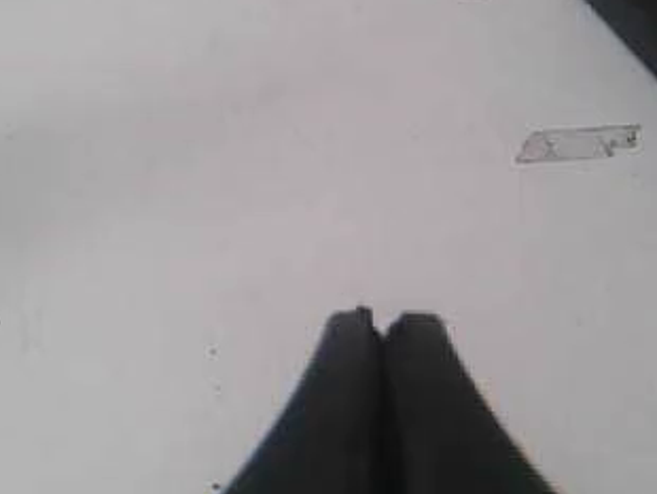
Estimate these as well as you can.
sensor-to-spot at column 113, row 329 distance: 0.389 m.
range the spot at column 486, row 327 to the spot at column 113, row 329: 0.134 m.
the spot at column 454, row 189 or the spot at column 486, row 327 farther away: The spot at column 454, row 189.
